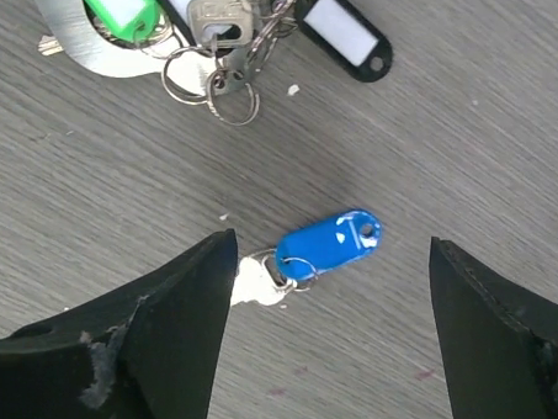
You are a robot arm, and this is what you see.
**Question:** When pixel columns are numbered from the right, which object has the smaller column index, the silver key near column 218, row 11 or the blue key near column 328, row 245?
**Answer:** the blue key

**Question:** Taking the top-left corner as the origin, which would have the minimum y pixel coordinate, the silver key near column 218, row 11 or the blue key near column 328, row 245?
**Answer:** the silver key

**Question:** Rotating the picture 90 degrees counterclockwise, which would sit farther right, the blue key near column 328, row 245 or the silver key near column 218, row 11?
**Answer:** the blue key

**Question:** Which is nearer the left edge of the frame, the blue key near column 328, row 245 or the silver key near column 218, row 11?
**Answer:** the silver key

